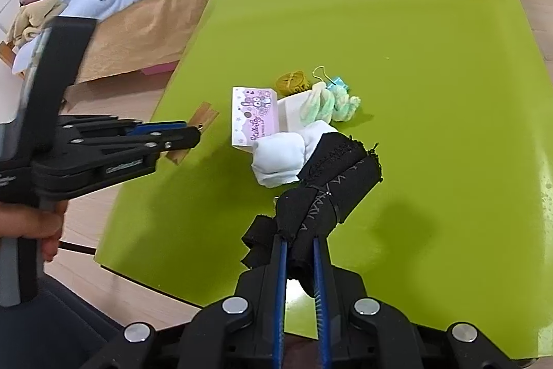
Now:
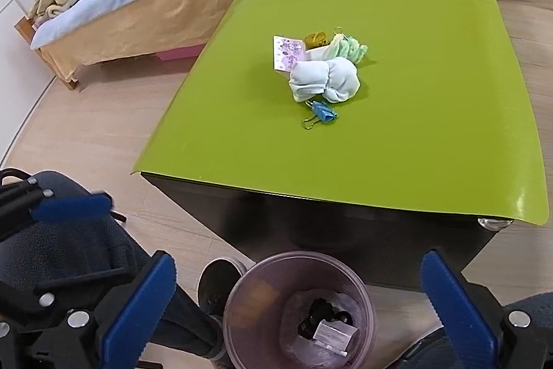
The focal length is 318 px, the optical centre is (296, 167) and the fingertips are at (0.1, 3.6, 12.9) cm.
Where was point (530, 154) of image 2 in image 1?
out of view
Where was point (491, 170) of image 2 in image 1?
[527, 287]
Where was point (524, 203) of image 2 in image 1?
out of view
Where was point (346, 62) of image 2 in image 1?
[329, 130]
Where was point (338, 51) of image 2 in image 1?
[319, 110]
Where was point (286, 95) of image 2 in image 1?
[251, 178]
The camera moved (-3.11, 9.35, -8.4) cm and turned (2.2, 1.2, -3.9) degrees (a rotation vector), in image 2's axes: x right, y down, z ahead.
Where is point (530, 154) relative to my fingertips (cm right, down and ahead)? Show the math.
Same point in image 1: out of view, so can't triangulate
Depth by eye ≈ 24.4 cm
Right of the camera ≈ 22.4 cm
Down from the camera ≈ -1.2 cm
Offset = (right, down, depth) − fingertips = (22.4, -1.2, 24.4) − (0.1, 3.6, 12.9) = (22.3, -4.8, 11.5) cm
Between the fingers? no
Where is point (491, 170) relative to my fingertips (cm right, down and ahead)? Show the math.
Same point in image 1: (527, 287)
Lens distortion: too large to triangulate
Depth by eye ≈ 24.4 cm
Right of the camera ≈ 17.3 cm
Down from the camera ≈ 0.3 cm
Offset = (right, down, depth) − fingertips = (17.3, 0.3, 24.4) − (0.1, 3.6, 12.9) = (17.2, -3.3, 11.5) cm
Between the fingers? no
